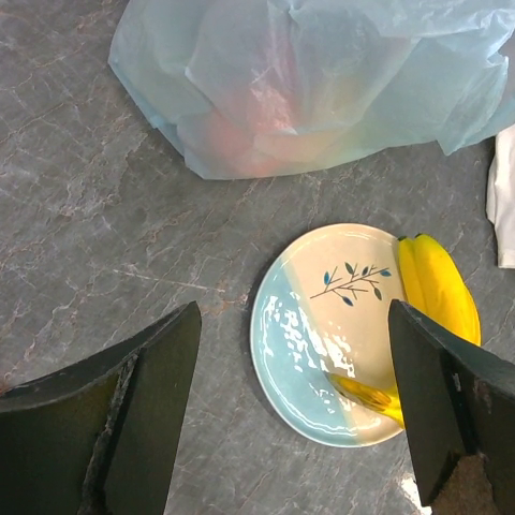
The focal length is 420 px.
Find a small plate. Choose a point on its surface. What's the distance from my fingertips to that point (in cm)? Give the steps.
Where the fingertips would meet: at (293, 311), depth: about 14.9 cm
Small plate: at (326, 294), depth: about 39.7 cm
Ahead = object depth - fingertip depth = 39.7 - 14.9 = 24.8 cm
Right of the fingertips: about 2.9 cm
Down from the fingertips: about 1.5 cm
Distance = sqrt(ahead^2 + right^2 + down^2) = sqrt(24.8^2 + 2.9^2 + 1.5^2) = 25.0 cm
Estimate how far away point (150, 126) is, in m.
0.36
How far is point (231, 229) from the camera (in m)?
0.38
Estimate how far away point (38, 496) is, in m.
0.06
